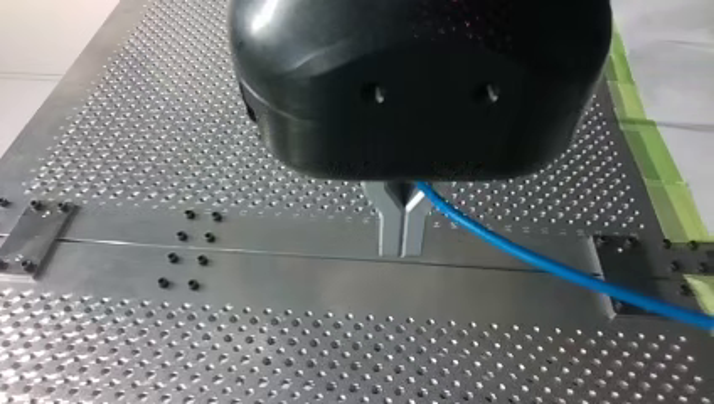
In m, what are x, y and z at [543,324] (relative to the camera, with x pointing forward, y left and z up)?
(0.496, -0.174, -0.103)

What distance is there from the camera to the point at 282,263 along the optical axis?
53.5 centimetres

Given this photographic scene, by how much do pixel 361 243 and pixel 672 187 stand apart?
388 mm

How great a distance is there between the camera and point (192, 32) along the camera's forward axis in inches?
32.38

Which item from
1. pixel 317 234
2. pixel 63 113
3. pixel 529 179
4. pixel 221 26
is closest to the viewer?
pixel 317 234

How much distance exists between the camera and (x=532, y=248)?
0.557 meters

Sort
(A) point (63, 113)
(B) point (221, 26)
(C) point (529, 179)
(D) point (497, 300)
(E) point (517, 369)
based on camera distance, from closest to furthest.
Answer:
1. (E) point (517, 369)
2. (D) point (497, 300)
3. (C) point (529, 179)
4. (A) point (63, 113)
5. (B) point (221, 26)

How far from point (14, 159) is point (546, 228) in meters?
0.639

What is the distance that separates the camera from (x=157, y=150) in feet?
2.108

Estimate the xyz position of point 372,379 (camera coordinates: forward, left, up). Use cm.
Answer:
(45.5, -0.9, -14.4)

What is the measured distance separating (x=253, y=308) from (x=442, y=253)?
0.205m

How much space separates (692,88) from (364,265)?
1.962 ft

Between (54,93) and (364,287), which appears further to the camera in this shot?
(54,93)

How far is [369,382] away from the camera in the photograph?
454 millimetres

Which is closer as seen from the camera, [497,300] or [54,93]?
[497,300]

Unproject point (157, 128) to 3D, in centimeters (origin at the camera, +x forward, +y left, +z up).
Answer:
(67.0, 26.8, 11.6)

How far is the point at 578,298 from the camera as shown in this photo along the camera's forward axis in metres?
0.517

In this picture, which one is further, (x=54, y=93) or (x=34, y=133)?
(x=54, y=93)

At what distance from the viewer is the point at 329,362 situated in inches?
18.34

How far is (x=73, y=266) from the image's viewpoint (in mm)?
527

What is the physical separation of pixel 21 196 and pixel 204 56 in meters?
0.330

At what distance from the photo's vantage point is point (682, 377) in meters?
0.464

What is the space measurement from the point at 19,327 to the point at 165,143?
0.271 m
